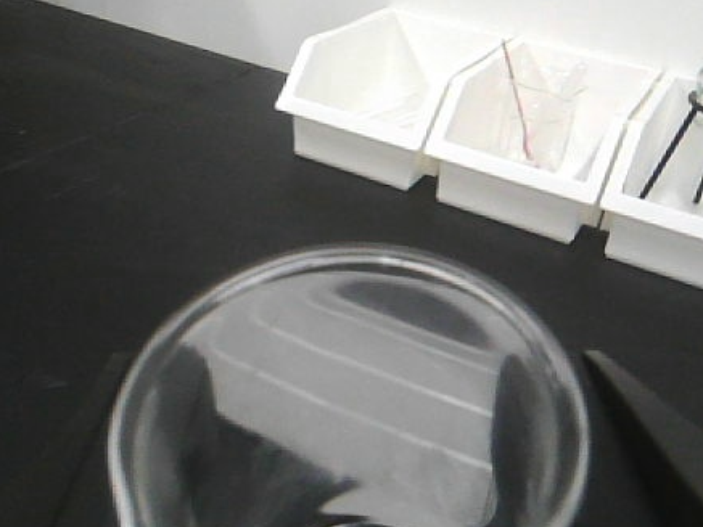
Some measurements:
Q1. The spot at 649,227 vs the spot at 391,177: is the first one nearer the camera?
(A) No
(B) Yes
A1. (B)

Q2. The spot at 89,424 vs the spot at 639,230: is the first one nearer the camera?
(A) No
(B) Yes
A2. (B)

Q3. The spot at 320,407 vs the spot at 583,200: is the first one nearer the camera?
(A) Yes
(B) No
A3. (A)

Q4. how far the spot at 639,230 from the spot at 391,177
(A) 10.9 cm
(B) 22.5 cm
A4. (B)

